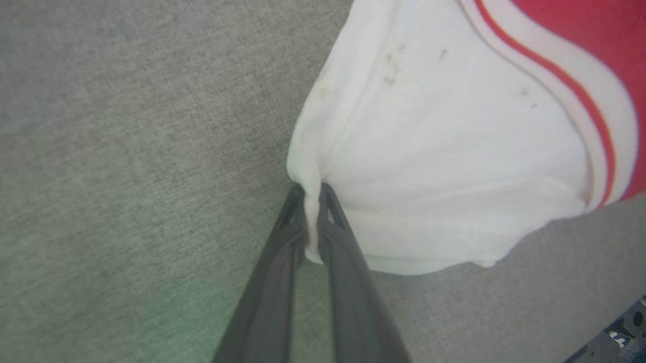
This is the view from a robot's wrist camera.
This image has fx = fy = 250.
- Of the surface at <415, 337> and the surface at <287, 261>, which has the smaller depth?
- The surface at <287, 261>.
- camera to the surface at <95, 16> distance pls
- Roughly 3.2 in.
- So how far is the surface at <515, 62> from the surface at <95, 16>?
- Roughly 6.5 in.
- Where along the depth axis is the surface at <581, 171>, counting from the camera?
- Roughly 4.2 in.
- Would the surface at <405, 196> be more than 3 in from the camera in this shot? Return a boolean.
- True
